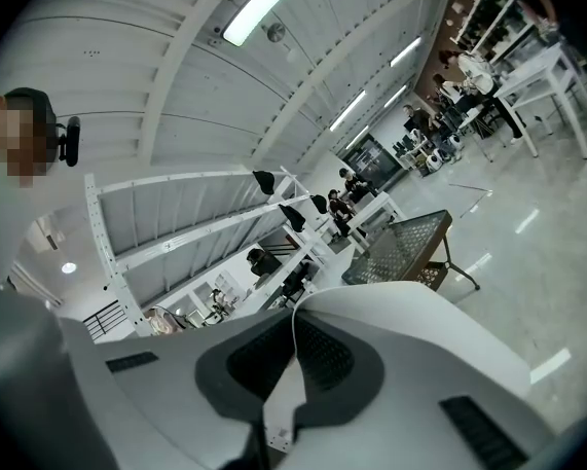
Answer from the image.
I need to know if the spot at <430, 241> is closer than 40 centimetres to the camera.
no

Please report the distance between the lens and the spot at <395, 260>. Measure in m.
0.757

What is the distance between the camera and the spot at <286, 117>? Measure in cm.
220.4

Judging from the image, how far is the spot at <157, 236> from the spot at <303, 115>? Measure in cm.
303.3

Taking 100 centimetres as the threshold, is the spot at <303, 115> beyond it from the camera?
yes

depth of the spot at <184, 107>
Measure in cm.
116.0

